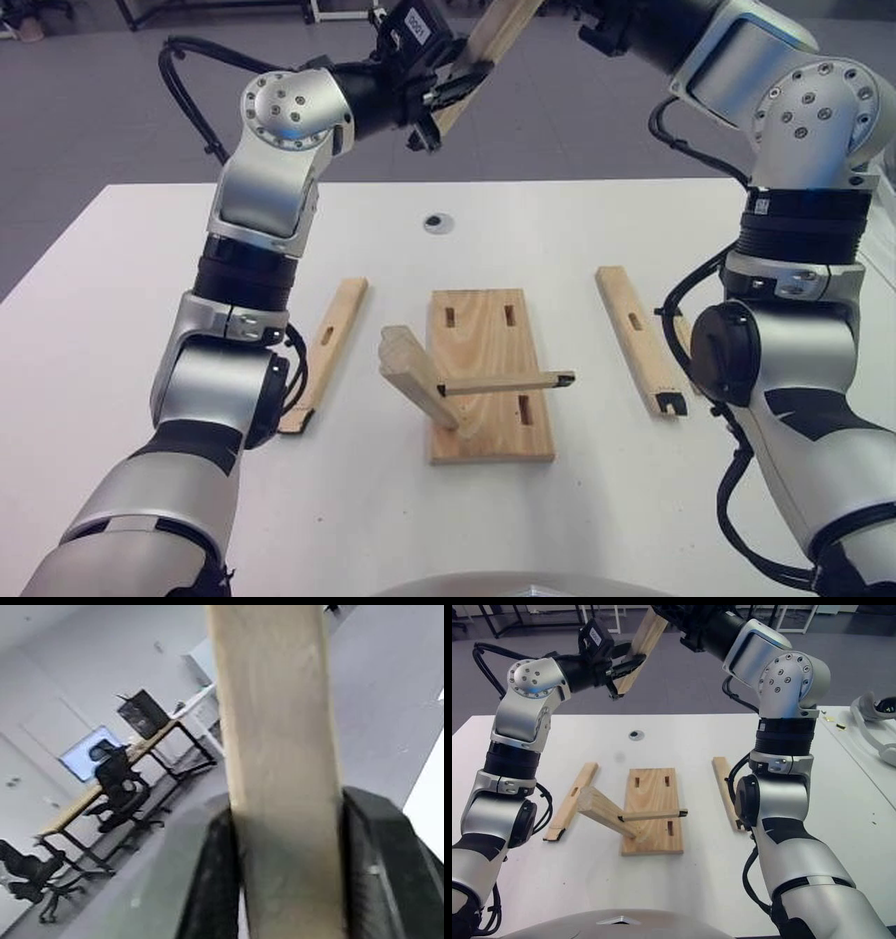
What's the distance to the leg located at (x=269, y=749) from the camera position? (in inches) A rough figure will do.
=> approximately 3 in
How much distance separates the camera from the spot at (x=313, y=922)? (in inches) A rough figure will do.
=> approximately 3 in
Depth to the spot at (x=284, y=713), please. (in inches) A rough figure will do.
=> approximately 3 in
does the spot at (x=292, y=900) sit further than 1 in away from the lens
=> yes
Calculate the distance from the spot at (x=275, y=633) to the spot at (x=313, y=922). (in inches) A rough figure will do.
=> approximately 2 in
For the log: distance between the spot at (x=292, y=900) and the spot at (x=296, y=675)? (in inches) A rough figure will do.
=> approximately 2 in
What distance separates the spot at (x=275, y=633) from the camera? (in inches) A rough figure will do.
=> approximately 3 in
